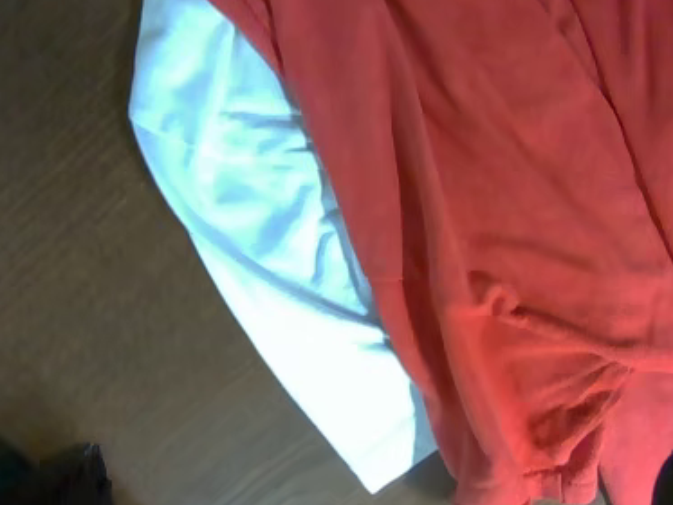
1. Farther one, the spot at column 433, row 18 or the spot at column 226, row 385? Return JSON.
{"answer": "spot at column 226, row 385"}
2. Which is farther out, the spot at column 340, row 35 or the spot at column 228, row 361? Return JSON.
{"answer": "spot at column 228, row 361"}
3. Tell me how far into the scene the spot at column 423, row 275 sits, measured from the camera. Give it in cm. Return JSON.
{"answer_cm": 25.6}
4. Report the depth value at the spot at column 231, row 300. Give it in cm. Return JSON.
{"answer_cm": 28.5}
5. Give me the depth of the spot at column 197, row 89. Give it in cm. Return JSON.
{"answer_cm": 26.1}
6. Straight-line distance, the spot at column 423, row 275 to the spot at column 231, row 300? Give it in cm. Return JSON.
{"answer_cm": 9.4}
